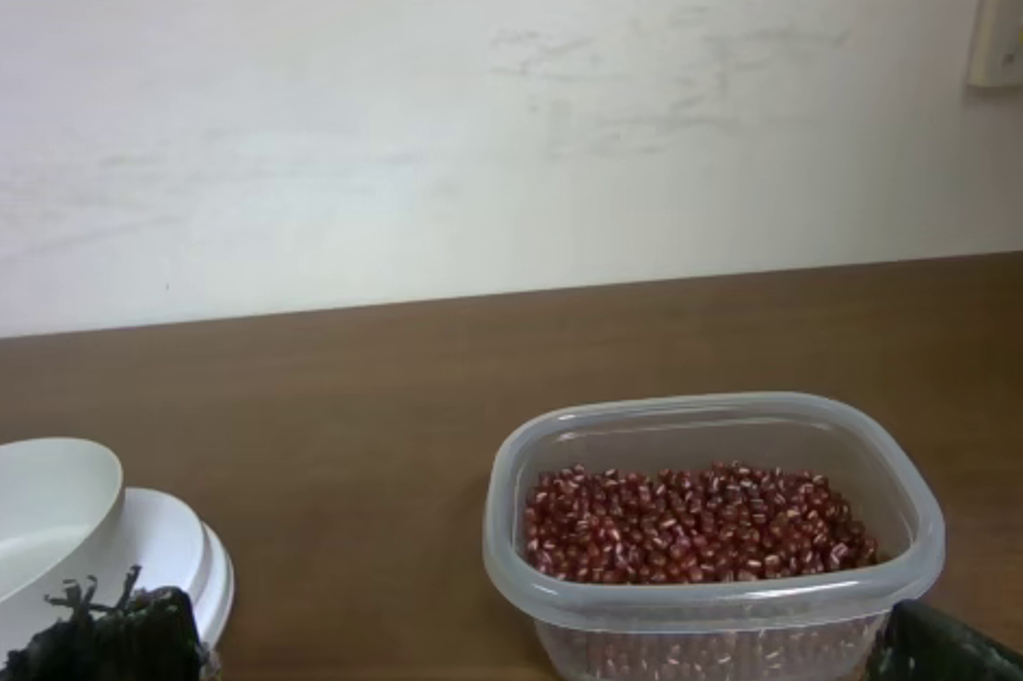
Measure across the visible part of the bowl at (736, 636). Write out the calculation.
True size ≈ 15.4 cm
Edge pixels: (485, 557), (943, 532)
Size in the image = √((943 − 485)² + (557 − 532)²) = 459 px
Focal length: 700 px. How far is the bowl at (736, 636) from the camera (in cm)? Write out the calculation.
Distance = focal length × true size ÷ size in the image = 700 × 15.4 ÷ 459 = 23.5 cm
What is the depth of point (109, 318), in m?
0.639
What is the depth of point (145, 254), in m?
0.609
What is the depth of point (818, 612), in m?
0.217
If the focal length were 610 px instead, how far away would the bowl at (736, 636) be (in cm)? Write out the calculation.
Distance = focal length × true size ÷ size in the image = 610 × 15.4 ÷ 459 = 20.5 cm
